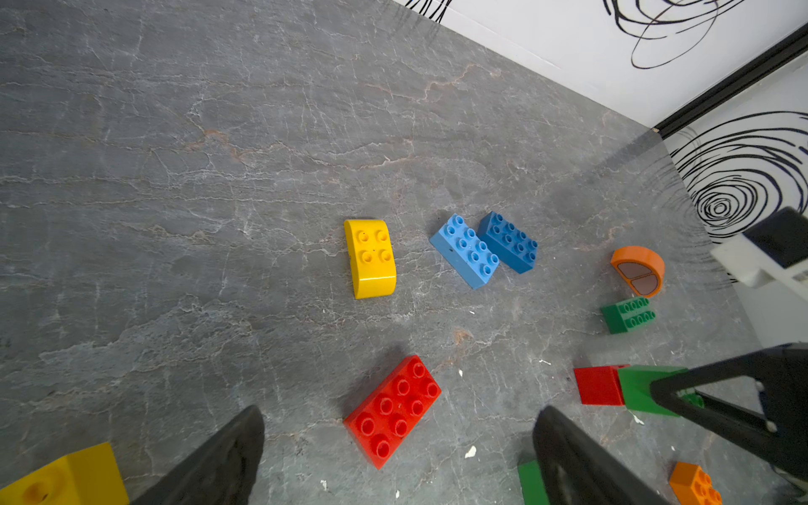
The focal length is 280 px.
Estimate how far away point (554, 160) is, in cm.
42.2
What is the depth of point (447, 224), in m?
0.264
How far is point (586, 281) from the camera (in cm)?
35.3
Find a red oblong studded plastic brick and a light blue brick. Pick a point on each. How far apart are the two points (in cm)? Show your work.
Red oblong studded plastic brick: pixel (391, 411), depth ≈ 18.3 cm
Light blue brick: pixel (455, 240), depth ≈ 26.3 cm
Gap across the image ≈ 12.2 cm
Depth gap = 26.3 - 18.3 = 8.0 cm
Total distance = √(gap across the image² + depth gap²) = √(12.2² + 8.0²) = 14.6 cm
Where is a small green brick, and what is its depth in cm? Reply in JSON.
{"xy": [629, 314], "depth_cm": 33.5}
